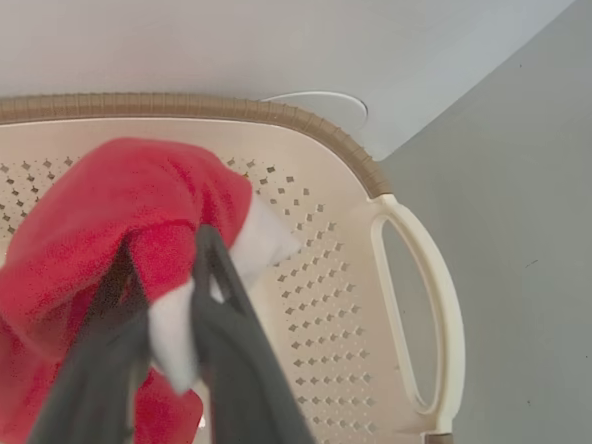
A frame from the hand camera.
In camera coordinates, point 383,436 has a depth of 9.8 inches.
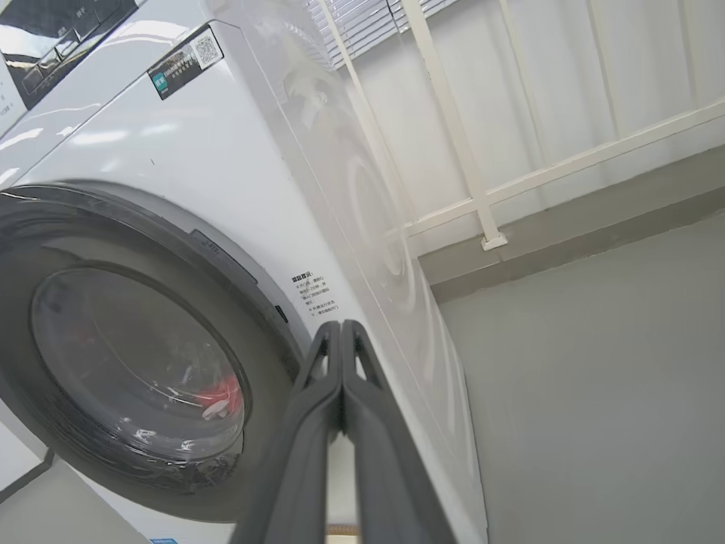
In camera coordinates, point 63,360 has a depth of 18.3 inches.
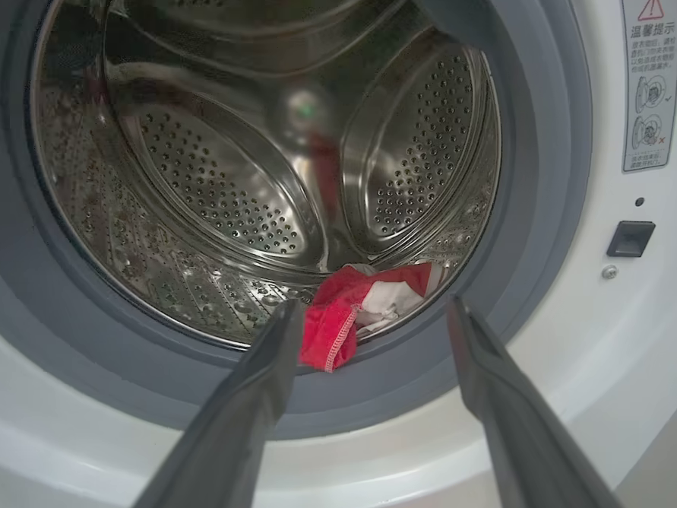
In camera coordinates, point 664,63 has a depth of 5.5 inches.
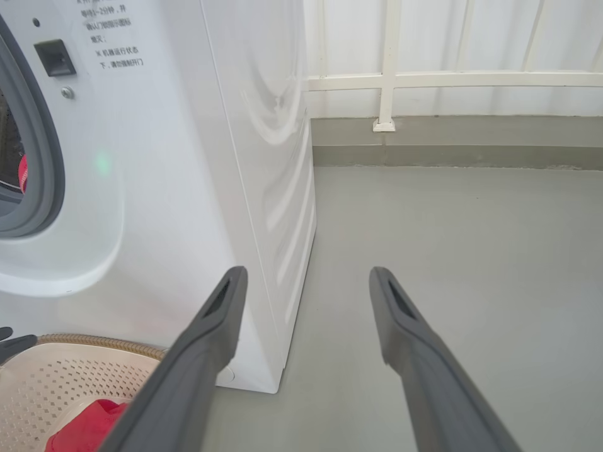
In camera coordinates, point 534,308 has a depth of 20.4 inches.
